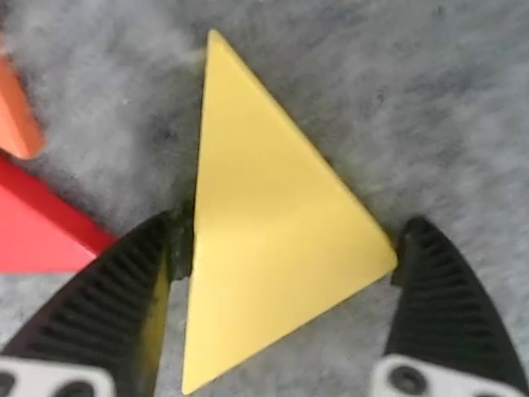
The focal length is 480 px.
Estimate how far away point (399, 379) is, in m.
0.07
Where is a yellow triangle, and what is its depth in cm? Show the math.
Position in the image: (287, 245)
Endpoints: (195, 212), (378, 225)
Size in pixels = √((378 − 195)² + (225 − 212)²) = 183 px
Real size ≈ 4.1 cm
Distance from the camera = focal length × real size / size in pixels = 480 × 4.1 / 183 = 10.8 cm
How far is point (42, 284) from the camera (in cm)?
13.0
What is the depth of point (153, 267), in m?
0.10
